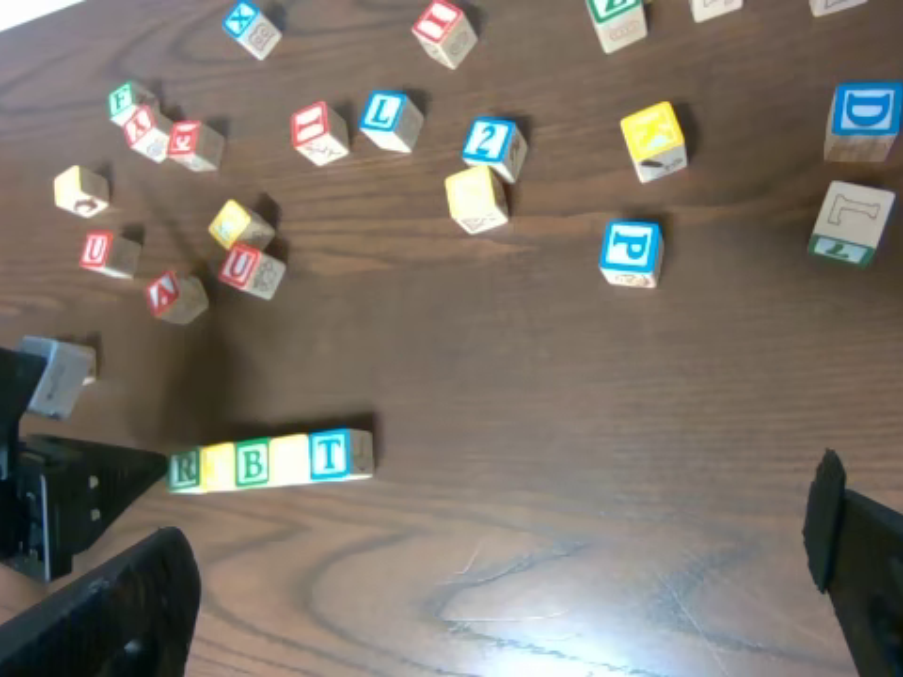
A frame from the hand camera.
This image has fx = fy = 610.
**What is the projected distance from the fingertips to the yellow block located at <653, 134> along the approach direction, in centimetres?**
29.8 centimetres

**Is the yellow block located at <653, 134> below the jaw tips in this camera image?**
no

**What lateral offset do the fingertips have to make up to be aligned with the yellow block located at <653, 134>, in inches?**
3.7 inches right

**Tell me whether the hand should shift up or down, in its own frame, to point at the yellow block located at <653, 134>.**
up

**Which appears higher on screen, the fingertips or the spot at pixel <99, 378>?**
the spot at pixel <99, 378>

